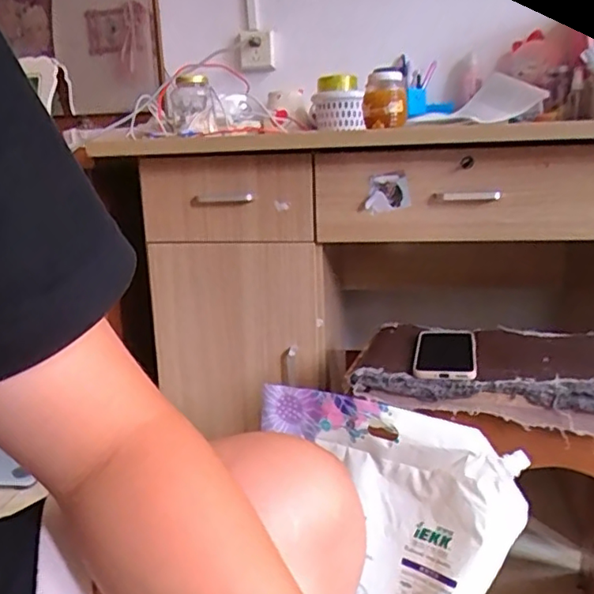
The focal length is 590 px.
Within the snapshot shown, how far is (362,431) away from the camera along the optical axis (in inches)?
28.66

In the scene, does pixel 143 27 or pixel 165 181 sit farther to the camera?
pixel 143 27

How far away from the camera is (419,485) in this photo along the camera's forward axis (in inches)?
27.31

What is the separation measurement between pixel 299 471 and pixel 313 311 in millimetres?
658

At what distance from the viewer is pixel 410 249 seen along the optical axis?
1.263 m

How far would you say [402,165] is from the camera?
0.916m

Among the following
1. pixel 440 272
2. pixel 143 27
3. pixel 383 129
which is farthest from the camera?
pixel 143 27

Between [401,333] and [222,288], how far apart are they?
31.9cm

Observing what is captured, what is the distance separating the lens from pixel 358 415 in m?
0.729

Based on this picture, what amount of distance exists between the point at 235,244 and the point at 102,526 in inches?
29.07

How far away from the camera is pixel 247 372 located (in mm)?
1056

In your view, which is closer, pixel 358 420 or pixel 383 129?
pixel 358 420

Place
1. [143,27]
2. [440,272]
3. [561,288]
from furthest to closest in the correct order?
[143,27]
[440,272]
[561,288]

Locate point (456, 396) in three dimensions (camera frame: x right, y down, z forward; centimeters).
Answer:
(20.4, 12.7, 74.9)

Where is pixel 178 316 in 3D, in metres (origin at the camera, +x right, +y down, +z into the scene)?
(-0.217, 0.035, 1.072)

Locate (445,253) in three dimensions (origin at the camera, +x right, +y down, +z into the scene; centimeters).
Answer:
(29.4, -8.5, 116.4)

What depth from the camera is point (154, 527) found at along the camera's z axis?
278 mm

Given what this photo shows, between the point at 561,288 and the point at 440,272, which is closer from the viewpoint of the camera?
the point at 561,288

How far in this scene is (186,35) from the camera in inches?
56.97

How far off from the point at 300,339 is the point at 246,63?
770 mm

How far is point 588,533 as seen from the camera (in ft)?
3.330

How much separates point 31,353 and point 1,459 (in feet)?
4.344

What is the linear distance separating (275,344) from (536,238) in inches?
18.60
